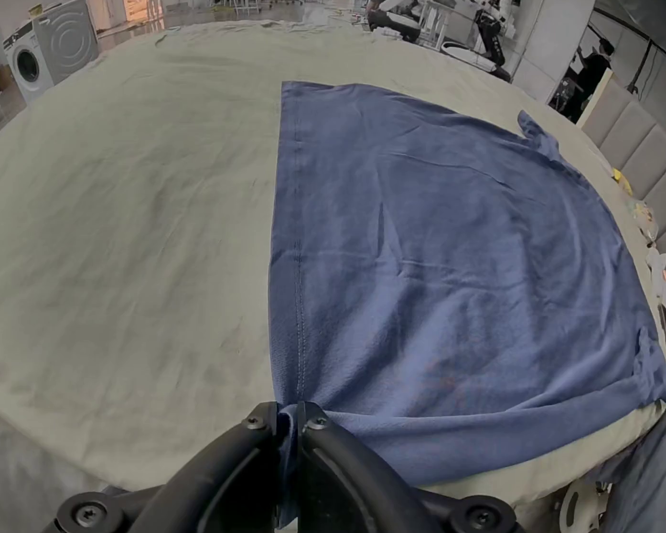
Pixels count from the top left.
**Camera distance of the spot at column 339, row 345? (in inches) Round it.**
Approximately 6 in.

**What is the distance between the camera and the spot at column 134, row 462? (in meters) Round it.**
Approximately 0.10 m.

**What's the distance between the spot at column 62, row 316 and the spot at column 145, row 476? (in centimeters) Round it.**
Approximately 13 cm.

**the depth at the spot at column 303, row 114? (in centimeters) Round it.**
Approximately 29 cm.

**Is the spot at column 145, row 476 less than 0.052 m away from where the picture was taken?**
No.

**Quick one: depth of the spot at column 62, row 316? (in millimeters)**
Approximately 127 mm.

